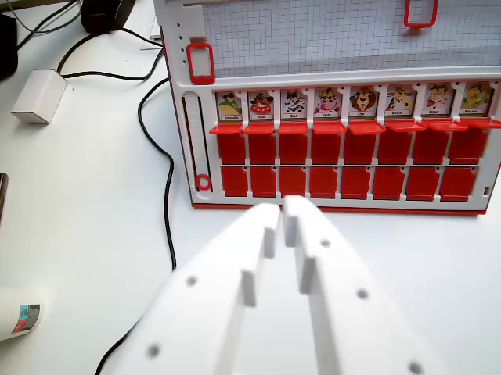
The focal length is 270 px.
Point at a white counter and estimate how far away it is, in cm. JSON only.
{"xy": [86, 211], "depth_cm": 33.2}
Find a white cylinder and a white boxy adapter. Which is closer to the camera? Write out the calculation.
White cylinder: pixel (17, 314), depth ≈ 25.6 cm
White boxy adapter: pixel (37, 95), depth ≈ 39.7 cm
Compare the depths: 25.6 < 39.7
Answer: white cylinder
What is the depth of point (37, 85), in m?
0.41
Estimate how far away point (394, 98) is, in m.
0.24
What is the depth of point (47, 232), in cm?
32.5
